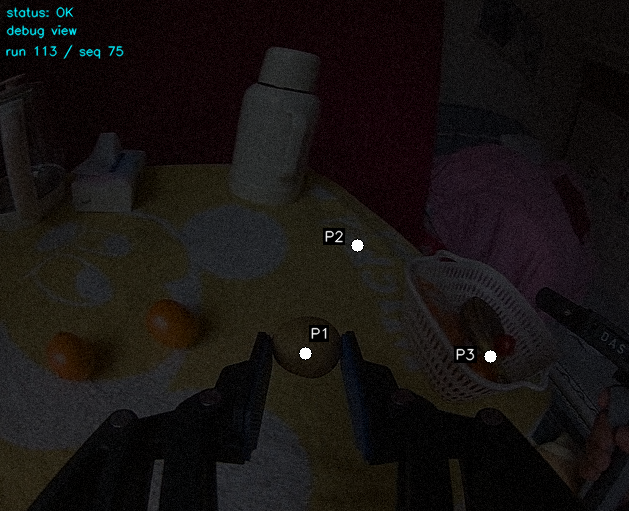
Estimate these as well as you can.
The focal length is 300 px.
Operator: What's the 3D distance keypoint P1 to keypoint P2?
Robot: My estimate is 32.2 centimeters.
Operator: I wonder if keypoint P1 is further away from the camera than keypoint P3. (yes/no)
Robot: no
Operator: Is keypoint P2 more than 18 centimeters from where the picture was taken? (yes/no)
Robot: yes
